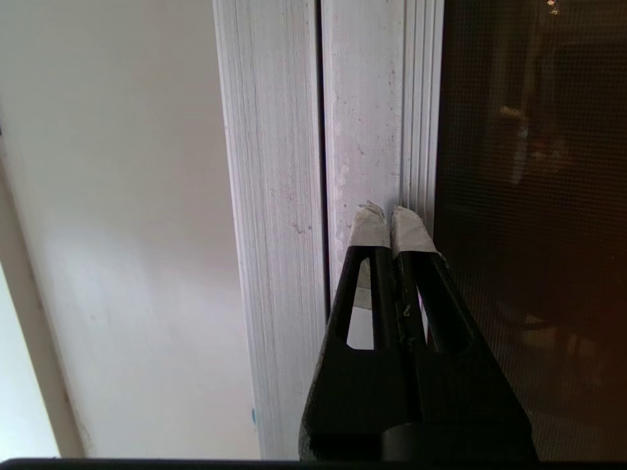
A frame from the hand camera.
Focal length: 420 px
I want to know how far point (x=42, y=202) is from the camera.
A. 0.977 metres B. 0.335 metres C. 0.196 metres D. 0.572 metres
D
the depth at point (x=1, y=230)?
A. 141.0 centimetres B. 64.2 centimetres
B
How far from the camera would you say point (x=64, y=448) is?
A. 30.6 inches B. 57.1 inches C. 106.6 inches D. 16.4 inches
A
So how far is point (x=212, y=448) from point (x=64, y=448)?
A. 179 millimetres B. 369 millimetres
B
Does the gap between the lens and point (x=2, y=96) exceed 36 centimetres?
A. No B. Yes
B
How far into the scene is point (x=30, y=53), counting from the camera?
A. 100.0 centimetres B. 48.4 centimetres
B
